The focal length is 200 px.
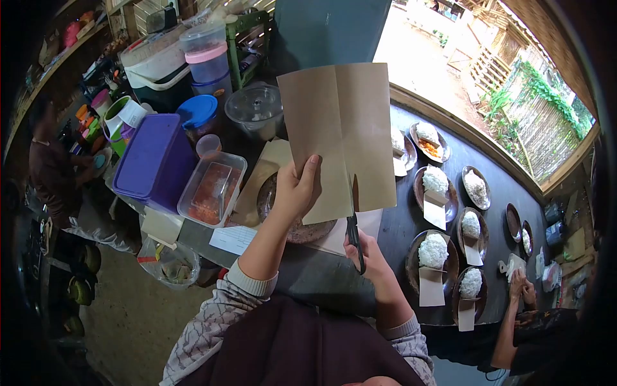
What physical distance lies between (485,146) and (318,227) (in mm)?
924

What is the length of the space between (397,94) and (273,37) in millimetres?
564

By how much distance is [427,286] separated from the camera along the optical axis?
1.215 ft

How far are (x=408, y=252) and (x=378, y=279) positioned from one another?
144 millimetres

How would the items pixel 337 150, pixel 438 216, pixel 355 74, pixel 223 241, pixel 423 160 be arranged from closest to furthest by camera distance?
pixel 355 74 → pixel 337 150 → pixel 223 241 → pixel 438 216 → pixel 423 160

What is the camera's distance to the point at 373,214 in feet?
1.55

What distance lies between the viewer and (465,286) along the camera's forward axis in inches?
14.15

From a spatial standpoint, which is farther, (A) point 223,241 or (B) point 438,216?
(B) point 438,216

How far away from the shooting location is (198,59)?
40.1cm

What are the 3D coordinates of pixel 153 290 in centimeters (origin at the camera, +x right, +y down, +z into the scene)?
(-103.7, 70.5, 88.8)

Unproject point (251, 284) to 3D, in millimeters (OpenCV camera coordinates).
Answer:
(-98, 176, 311)

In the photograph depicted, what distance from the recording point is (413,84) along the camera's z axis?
2180mm

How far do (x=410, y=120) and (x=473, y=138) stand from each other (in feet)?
1.23

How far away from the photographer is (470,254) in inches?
16.17

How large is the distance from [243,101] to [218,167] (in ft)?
0.67

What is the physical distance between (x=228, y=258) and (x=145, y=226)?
258 millimetres

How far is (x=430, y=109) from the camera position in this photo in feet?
2.19

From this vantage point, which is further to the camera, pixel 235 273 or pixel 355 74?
pixel 235 273

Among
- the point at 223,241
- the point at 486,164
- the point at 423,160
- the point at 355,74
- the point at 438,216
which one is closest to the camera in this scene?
the point at 355,74

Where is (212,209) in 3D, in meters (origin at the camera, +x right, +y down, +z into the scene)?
(-0.206, 0.053, 0.400)

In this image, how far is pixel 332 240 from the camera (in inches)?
17.21

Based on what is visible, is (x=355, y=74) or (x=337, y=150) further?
(x=337, y=150)

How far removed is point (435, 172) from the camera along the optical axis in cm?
50.7
